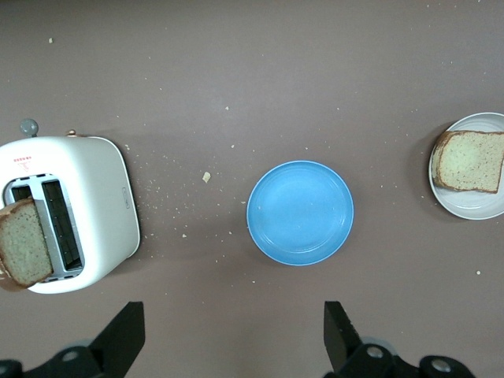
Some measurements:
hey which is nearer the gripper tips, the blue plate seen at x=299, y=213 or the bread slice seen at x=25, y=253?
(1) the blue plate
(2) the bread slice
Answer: 2
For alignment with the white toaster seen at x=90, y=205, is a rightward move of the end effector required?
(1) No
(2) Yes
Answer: 1
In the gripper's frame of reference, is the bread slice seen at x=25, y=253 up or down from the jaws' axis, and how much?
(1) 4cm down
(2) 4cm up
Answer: 1
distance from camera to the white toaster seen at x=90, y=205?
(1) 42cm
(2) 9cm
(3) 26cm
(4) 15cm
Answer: 1
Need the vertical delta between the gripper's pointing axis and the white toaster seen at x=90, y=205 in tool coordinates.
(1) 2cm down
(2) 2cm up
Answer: 2
